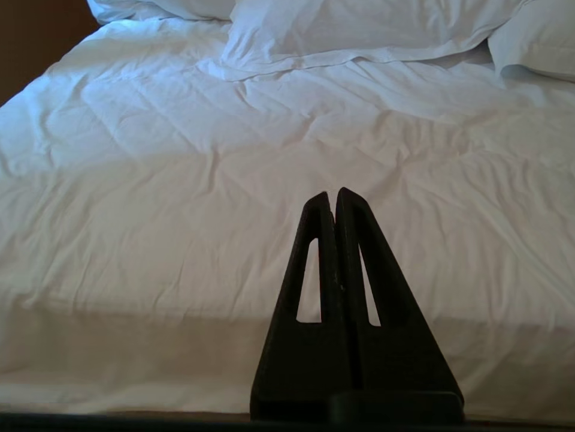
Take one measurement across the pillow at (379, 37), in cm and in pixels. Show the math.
Physical size ≈ 61.7 cm
Edges: (229, 37), (486, 37)
Apparent size = 486 − 229 = 257 px
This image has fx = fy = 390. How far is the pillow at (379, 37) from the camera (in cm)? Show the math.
Distance from the camera = focal length × physical size ÷ apparent size = 390 × 61.7 ÷ 257 = 93.6 cm
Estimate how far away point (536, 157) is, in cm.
65.5
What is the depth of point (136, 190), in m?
0.619
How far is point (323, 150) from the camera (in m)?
0.685
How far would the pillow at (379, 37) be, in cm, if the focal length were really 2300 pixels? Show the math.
Distance from the camera = focal length × physical size ÷ apparent size = 2300 × 61.7 ÷ 257 = 552.2 cm
